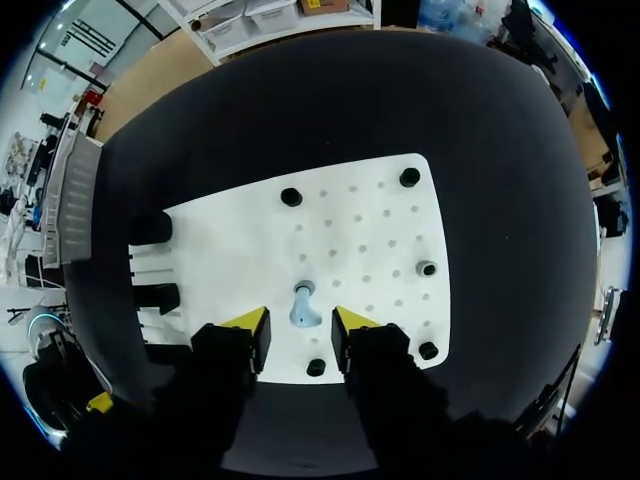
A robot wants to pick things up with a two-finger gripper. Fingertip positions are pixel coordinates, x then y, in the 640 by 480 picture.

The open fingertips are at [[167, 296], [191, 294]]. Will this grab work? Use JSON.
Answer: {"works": true}

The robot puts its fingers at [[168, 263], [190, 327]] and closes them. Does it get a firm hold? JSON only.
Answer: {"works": true}

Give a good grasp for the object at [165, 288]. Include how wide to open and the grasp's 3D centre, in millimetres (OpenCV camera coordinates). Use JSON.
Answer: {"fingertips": [[167, 271], [194, 319]], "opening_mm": 48, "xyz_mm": [-106, 51, 147]}

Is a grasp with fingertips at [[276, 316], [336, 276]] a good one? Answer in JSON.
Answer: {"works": true}

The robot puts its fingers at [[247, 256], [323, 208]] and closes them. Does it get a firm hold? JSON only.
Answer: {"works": false, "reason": "misses"}

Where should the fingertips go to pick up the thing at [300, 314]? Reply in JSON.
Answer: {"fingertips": [[285, 315], [329, 284]]}

